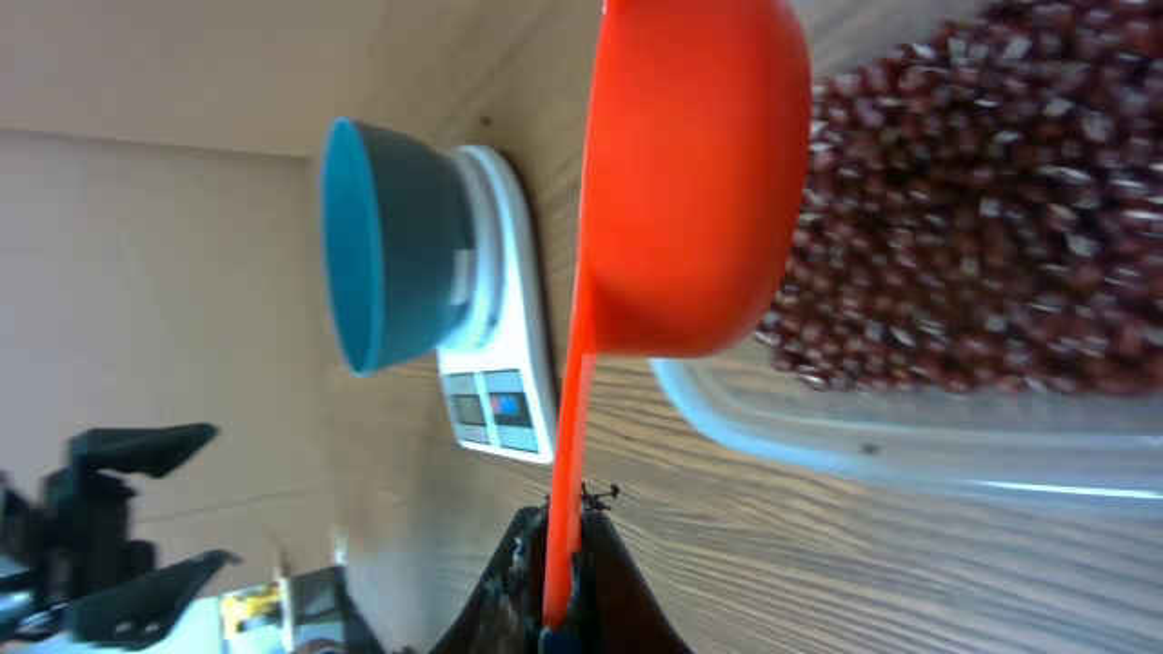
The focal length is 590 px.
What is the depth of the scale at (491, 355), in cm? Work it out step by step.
True size ≈ 21.3 cm
Edges: (464, 145), (508, 457)
Apparent size = √((508 − 464)² + (457 − 145)²) = 315 px
Distance = focal length × true size ÷ apparent size = 590 × 21.3 ÷ 315 = 39.9 cm
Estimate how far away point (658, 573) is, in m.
0.301
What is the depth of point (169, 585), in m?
0.364
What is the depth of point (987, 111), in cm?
13.8
